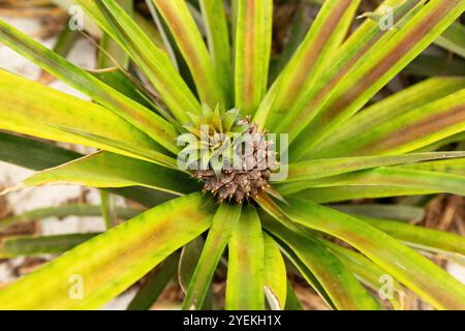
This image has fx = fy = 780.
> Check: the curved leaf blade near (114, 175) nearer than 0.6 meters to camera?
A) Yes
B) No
B) No
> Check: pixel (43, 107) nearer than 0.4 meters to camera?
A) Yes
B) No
B) No
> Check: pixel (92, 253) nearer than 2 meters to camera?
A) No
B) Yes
B) Yes
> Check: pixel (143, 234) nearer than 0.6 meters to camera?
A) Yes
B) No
B) No
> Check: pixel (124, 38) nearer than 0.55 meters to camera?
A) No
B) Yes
A) No
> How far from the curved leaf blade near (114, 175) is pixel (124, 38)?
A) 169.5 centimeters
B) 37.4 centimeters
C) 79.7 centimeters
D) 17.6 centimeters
D) 17.6 centimeters
